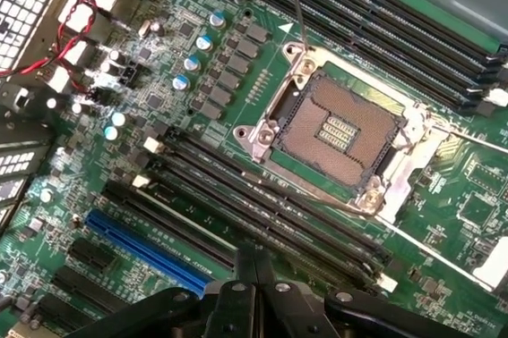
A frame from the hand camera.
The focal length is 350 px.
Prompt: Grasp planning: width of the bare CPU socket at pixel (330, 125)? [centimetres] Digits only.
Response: 5.8

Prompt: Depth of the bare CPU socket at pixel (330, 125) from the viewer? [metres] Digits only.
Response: 0.203

